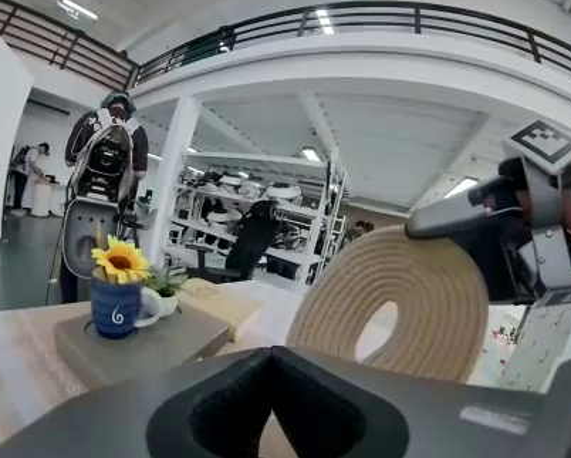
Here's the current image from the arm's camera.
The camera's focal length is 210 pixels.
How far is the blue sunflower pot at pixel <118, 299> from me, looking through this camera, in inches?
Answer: Around 8.6in
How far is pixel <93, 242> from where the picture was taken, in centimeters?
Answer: Around 98.0cm
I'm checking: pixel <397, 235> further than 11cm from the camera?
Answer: Yes
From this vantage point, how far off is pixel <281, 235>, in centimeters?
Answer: Around 206.1cm
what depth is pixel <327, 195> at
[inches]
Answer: Around 67.7in
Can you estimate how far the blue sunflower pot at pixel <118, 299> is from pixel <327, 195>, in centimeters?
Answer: Around 163.7cm
